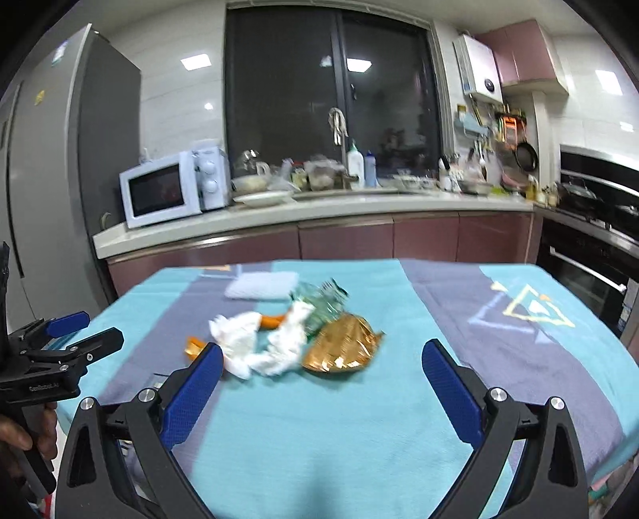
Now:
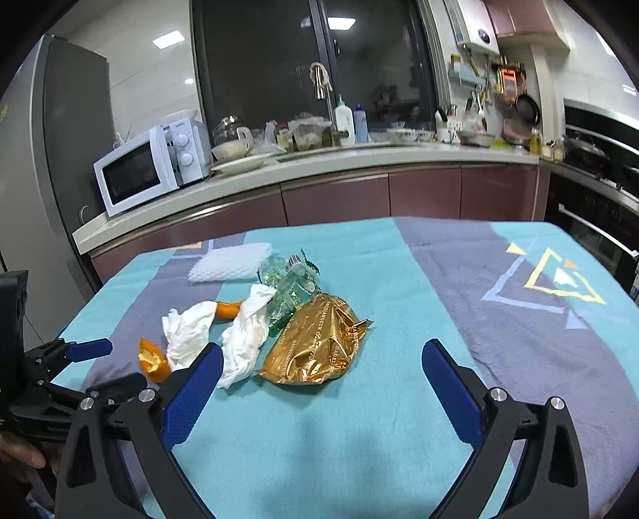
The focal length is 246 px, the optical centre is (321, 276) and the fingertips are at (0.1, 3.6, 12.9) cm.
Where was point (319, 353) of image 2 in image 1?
[350, 352]
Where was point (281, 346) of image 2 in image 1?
[318, 347]
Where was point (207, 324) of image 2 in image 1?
[254, 329]
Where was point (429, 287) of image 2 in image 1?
[427, 313]
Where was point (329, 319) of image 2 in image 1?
[355, 330]
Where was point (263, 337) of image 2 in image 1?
[303, 341]
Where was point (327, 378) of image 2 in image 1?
[354, 369]
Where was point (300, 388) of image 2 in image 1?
[336, 375]
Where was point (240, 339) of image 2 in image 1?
[288, 339]
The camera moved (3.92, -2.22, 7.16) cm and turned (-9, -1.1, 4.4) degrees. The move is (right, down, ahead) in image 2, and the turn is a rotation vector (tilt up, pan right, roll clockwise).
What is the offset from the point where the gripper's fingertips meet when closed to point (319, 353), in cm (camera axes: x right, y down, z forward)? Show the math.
Same point in image 1: (350, 352)
Lens distortion: small
Without the rotation = (350, 352) rotated by (9, 1.1, -4.4) degrees = (358, 309)
Parallax in y = 309 - 353 = -44 px
Pixels from centre = 309 - 276 = 33 px
Depth = (focal length * move down - pixels from centre * move ahead) / parallax = (246 * (-2.22) - 33 * 7.16) / (-44) = (-546.12 - 236.28) / (-44) = -782.4 / (-44) = 17.8 cm
Right of the camera ≈ -0.1 cm
Down from the camera ≈ 5.8 cm
Offset = (right, down, depth) - fingertips = (-0.1, 5.8, 17.8) - (0.1, 3.6, 12.9) = (-0.2, 2.2, 4.9) cm
If I closed now, would that point be between the fingertips? no
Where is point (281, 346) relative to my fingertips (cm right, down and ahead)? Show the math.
Same point in image 1: (318, 347)
Lens distortion: small
Without the rotation = (318, 347) rotated by (9, 1.1, -4.4) degrees = (327, 307)
Parallax in x = 327 - 281 = 46 px
Pixels from centre = 327 - 321 = 6 px
Depth = (focal length * move right - pixels from centre * move ahead) / parallax = (246 * 3.92 - 6 * 7.16) / 46 = (964.32 - 42.96) / 46 = 921.36 / 46 = 20.0 cm
Right of the camera ≈ -3.3 cm
Down from the camera ≈ 5.9 cm
Offset = (right, down, depth) - fingertips = (-3.3, 5.9, 20.0) - (0.1, 3.6, 12.9) = (-3.4, 2.3, 7.1) cm
If I closed now, would that point be between the fingertips? no
